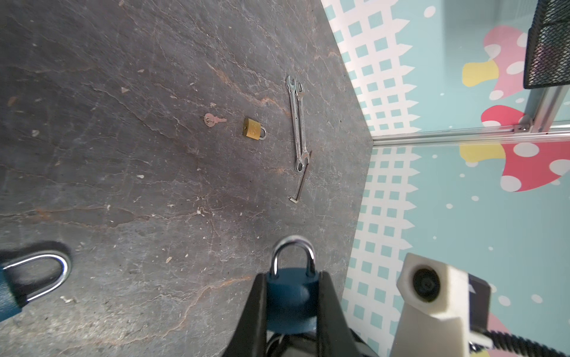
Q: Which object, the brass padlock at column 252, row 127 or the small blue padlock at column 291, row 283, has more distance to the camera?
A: brass padlock
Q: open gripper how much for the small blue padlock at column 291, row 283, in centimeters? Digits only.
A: 2.2
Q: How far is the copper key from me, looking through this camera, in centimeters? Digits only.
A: 25.0
